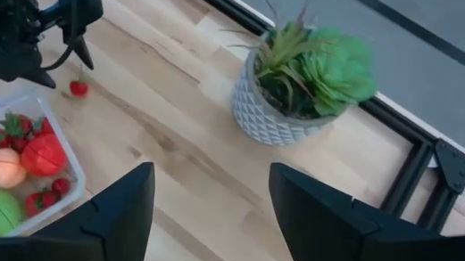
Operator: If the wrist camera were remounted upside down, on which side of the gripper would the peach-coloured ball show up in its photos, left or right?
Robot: right
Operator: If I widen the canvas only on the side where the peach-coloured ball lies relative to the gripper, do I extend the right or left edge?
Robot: left
